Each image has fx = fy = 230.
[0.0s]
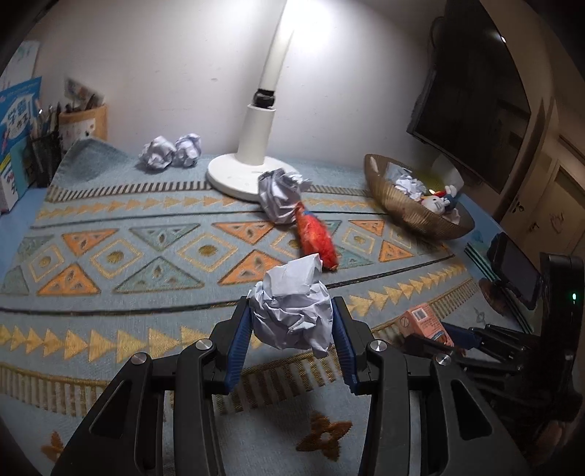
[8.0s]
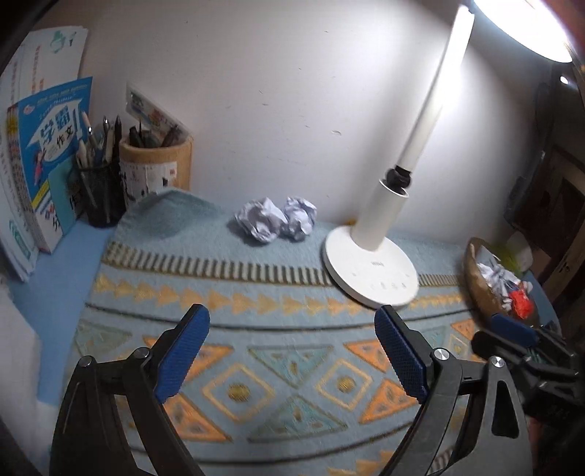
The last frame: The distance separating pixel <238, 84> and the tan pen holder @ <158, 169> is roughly 147 mm.
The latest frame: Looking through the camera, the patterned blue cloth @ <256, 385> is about 161 mm away.
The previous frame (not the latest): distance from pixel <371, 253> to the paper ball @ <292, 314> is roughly 217 mm
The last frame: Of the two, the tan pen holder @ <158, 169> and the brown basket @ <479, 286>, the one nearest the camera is the tan pen holder.
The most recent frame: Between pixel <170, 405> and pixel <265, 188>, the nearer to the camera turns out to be pixel <170, 405>.
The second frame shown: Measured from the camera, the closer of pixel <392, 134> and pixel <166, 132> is pixel <166, 132>.
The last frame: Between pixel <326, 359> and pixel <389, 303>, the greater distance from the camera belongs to pixel <389, 303>.
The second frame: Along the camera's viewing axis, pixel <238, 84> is 227 mm out.
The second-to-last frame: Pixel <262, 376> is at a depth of 139 mm.
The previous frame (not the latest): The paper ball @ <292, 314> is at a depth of 99 mm.
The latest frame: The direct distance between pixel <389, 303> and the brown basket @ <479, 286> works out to 198 mm.
